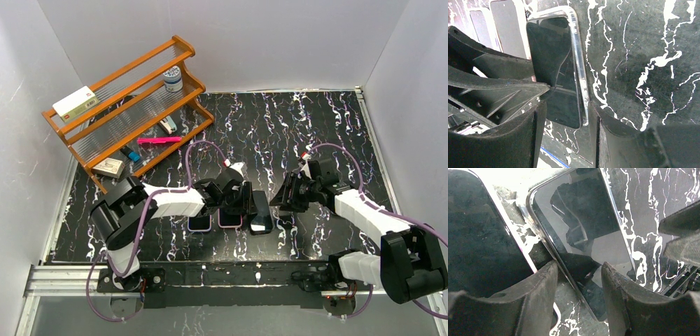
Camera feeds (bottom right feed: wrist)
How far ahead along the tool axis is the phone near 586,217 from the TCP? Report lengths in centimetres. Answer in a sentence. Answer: The phone near 586,217 lies ahead of the gripper tips, along the gripper axis, by 2.7 centimetres.
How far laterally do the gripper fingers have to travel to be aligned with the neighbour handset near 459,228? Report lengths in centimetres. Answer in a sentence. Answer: For the fingers to line up with the neighbour handset near 459,228, the hand should shift 6.8 centimetres left.
